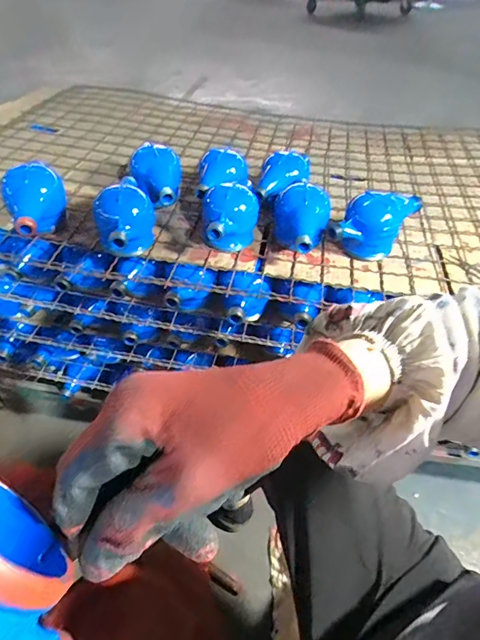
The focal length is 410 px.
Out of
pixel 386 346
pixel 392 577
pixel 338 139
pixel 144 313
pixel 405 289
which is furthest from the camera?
pixel 338 139

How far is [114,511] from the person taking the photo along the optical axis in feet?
0.577

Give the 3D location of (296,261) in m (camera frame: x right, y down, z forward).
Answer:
(0.086, -0.089, 0.631)

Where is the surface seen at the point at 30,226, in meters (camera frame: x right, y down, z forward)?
(-0.281, -0.125, 0.552)

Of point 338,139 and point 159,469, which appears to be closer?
point 159,469

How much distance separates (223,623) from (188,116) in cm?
105.2

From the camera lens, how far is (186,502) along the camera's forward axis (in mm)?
169

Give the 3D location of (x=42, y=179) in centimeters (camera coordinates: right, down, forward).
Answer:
(-28.2, -20.0, 59.0)

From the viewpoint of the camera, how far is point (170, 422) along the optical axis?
0.177m

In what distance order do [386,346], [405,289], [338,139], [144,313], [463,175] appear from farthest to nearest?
[338,139] → [463,175] → [144,313] → [405,289] → [386,346]

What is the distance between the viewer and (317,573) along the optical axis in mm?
400

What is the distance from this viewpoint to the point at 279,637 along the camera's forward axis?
0.638 meters

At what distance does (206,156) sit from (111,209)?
210mm

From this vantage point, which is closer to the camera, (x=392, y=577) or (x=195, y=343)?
(x=392, y=577)

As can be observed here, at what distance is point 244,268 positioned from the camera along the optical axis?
614 mm

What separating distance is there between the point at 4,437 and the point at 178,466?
970 millimetres

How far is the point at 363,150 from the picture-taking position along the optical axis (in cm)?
92.6

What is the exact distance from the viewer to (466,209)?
73.7 centimetres

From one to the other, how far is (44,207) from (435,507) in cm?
91.3

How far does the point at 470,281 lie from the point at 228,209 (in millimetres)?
375

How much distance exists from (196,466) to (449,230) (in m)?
0.684

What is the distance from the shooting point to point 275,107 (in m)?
2.557

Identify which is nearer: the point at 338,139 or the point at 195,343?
the point at 195,343
